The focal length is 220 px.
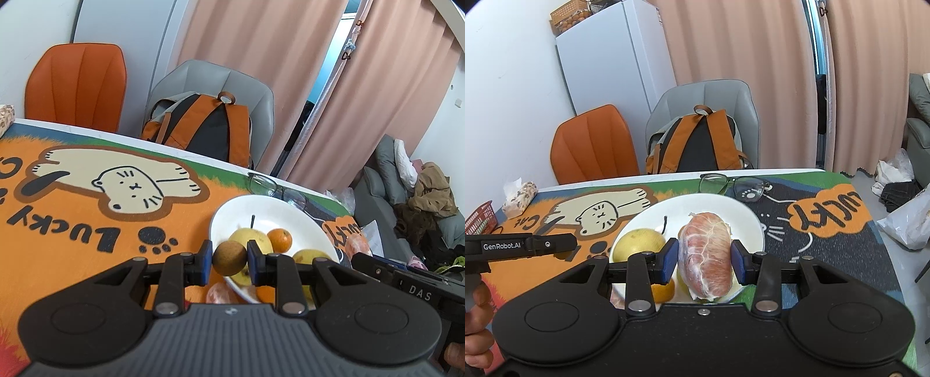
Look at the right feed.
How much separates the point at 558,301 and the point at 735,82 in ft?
2.704

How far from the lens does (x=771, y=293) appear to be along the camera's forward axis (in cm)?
6.3

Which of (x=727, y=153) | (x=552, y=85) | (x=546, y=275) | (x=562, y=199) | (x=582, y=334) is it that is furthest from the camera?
(x=552, y=85)

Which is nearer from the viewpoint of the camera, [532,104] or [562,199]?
[562,199]

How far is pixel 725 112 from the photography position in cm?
75.4

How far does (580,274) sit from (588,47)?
125.1 cm

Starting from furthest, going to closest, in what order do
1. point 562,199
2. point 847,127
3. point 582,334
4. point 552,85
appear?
point 847,127 > point 552,85 > point 562,199 > point 582,334

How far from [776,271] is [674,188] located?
39.3 centimetres

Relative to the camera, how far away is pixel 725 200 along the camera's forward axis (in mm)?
324

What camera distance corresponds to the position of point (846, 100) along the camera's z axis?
1166 millimetres

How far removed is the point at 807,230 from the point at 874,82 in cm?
153.0

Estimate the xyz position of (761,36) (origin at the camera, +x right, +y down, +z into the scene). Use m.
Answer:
(0.369, -0.992, 1.089)

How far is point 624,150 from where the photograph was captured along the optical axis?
1.023 metres

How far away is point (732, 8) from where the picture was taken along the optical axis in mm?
1002

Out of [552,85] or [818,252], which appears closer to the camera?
[818,252]

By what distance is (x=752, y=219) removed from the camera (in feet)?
0.920

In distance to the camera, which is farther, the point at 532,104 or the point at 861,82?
the point at 861,82

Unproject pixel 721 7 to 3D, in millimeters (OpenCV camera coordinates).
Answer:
(115, -1178, 1010)

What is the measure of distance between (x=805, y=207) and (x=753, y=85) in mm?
1223

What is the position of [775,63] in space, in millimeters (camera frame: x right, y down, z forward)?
(469, -825, 1169)

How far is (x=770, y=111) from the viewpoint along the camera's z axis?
1.374 m

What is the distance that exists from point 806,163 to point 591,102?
1.536 meters

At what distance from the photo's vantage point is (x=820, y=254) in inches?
9.93
